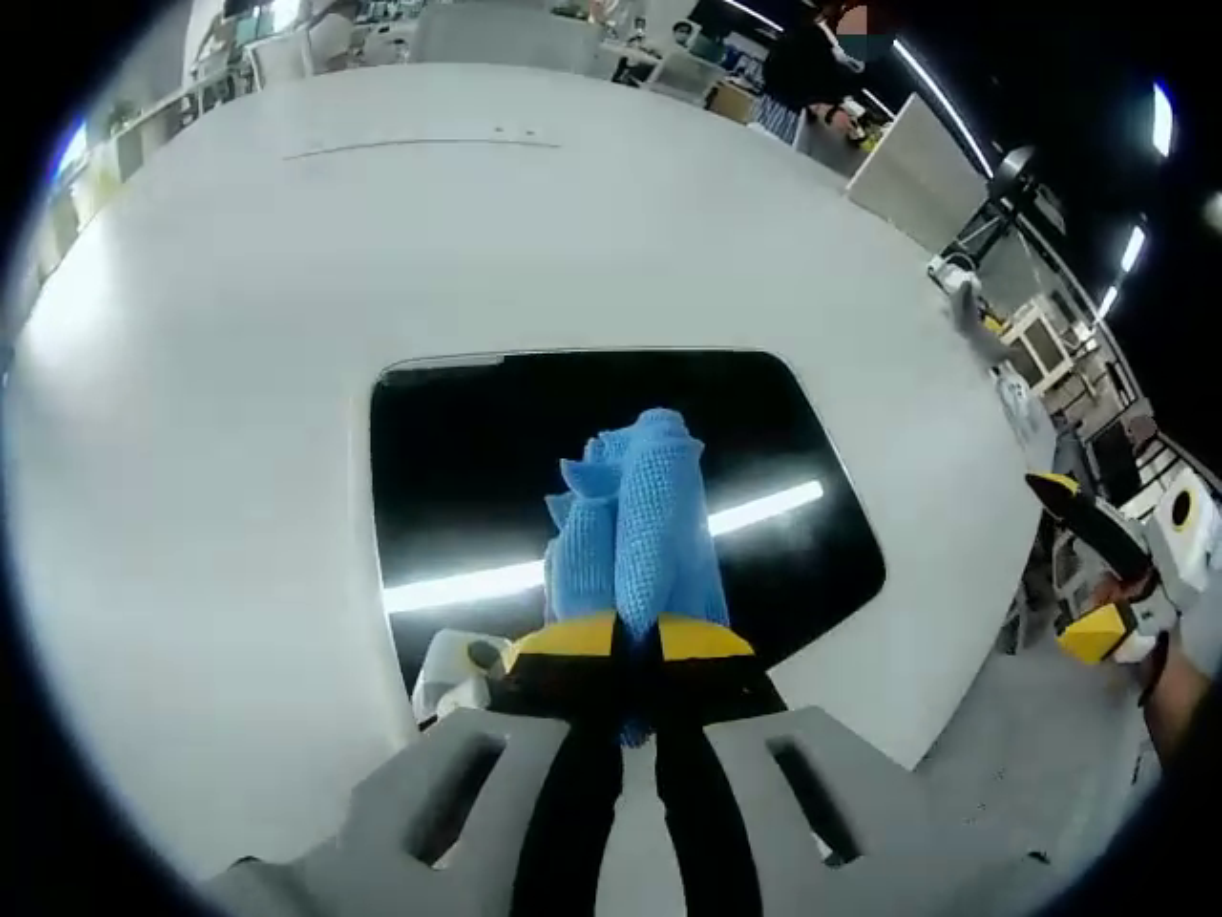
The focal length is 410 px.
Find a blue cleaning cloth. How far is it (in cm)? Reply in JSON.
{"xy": [631, 553], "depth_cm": 11.9}
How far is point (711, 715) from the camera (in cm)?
6.7
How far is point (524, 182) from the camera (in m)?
0.269
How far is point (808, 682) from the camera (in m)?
0.150
